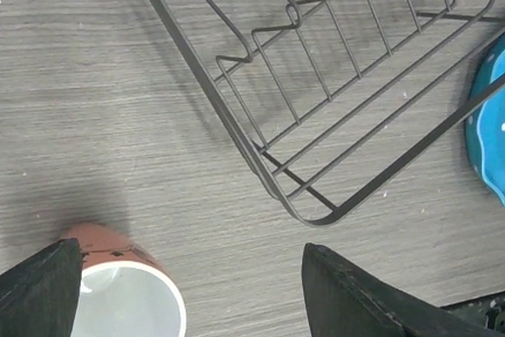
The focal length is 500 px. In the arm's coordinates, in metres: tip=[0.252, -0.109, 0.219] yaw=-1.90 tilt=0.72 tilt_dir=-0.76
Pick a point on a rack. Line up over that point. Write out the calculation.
Rack: pixel (343, 28)
Spot straight below the gripper: (86, 150)
Gap right in the picture ≈ 0.196 m
Gap up in the picture ≈ 0.086 m
Picture right, in the arm's axes = (cos(yaw), sin(yaw)) = (cos(-1.90), sin(-1.90)) = (-0.323, -0.946)
Picture up, in the arm's axes = (-sin(yaw), cos(yaw)) = (0.946, -0.323)
Move = gap right × picture right + gap up × picture up = 0.196 × (-0.323, -0.946) + 0.086 × (0.946, -0.323) = (0.018, -0.213) m
New position = tip + move = (0.252, -0.109) + (0.018, -0.213) = (0.270, -0.322) m
Length of the move = √(0.018² + (-0.213)²) = 0.214 m
Lined up before moving (within 0.02 m)? 0.214 ≥ 0.02, so no
